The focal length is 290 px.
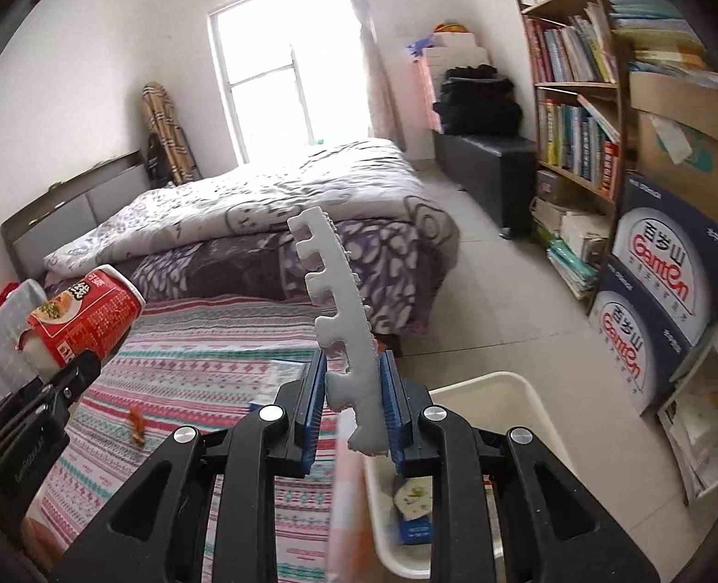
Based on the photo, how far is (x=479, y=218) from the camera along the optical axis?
132.2 centimetres

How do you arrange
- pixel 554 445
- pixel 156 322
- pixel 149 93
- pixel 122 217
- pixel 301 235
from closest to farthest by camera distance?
pixel 301 235, pixel 554 445, pixel 156 322, pixel 122 217, pixel 149 93

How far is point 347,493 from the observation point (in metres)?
0.250

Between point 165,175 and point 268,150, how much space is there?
40.08 inches

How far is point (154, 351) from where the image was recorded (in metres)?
0.469

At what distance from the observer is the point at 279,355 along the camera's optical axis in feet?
1.392

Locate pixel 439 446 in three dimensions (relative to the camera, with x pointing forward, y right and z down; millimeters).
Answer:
(67, 22, 42)

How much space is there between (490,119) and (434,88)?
0.478 metres

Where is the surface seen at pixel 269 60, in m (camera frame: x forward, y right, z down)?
(1.857, -0.800, -2.091)

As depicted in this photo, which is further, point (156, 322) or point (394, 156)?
point (394, 156)

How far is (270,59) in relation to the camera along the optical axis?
1.850 metres

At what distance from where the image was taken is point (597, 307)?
609 mm

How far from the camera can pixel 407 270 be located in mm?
545

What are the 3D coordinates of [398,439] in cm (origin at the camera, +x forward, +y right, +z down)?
(7.2, 1.1, 4.1)

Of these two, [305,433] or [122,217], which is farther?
[122,217]

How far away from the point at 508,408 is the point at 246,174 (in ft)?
4.959

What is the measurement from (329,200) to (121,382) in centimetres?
60.1

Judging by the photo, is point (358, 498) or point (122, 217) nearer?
point (358, 498)

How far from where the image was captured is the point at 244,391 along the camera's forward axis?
1.251 ft

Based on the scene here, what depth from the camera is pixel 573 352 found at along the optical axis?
1.975 feet

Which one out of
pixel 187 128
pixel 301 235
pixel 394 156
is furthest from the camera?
pixel 187 128

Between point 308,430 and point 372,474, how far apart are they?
249 mm

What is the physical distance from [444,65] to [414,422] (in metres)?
2.073
